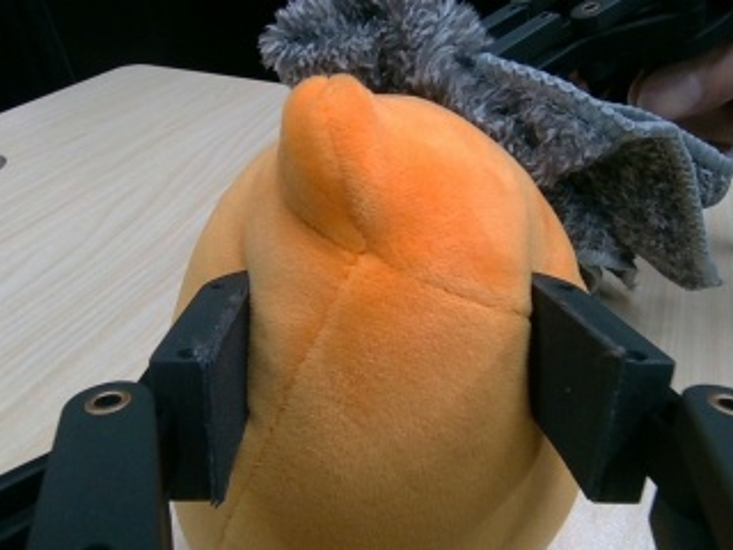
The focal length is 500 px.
The range offset of the spot at pixel (724, 211) beyond the spot at pixel (321, 193) is 23.3 cm.
Depth comparison of the spot at pixel (724, 56) and the spot at pixel (582, 349): the farther is the spot at pixel (724, 56).
As the crow flies, the spot at pixel (724, 211) to the orange plush toy near (372, 344) is 32.5 cm.
The z-distance from the camera to the orange plush toy near (372, 344) is 8.1 cm.
In this image, the depth of the spot at pixel (713, 134) is roughly 18.5 cm.
In camera coordinates, the spot at pixel (408, 273) has a depth of 8.3 cm.
From the viewpoint of this photo, the spot at pixel (566, 489) is 10.0 cm away.
Measured point to point, the spot at pixel (713, 134) and the spot at pixel (321, 193) are 17.1 cm apart.
